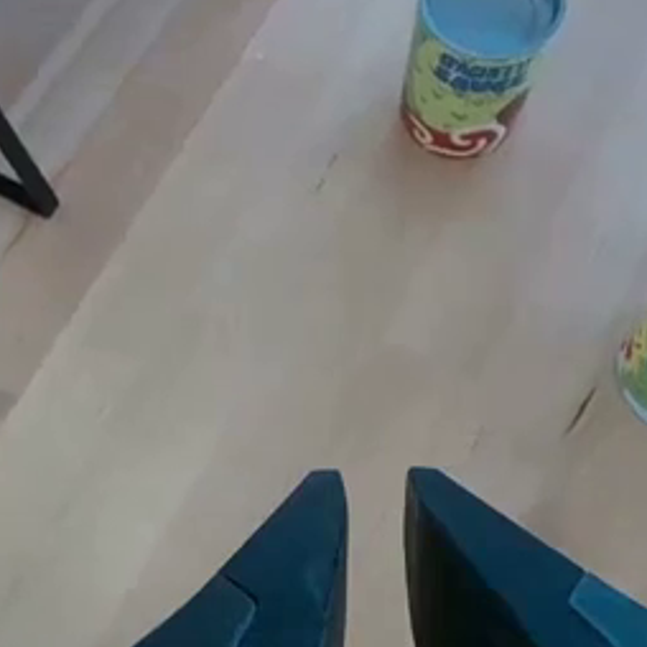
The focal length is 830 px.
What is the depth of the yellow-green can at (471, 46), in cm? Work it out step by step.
Actual span ≈ 5.4 cm
Edge pixels: (414, 37), (537, 57)
Span in the image = √((537 - 414)² + (57 - 37)²) = 125 px
Depth = focal length × actual span / span in the image = 830 × 5.4 / 125 = 35.9 cm
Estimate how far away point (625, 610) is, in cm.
6.8
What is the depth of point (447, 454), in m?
0.39
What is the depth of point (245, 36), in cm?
45.1
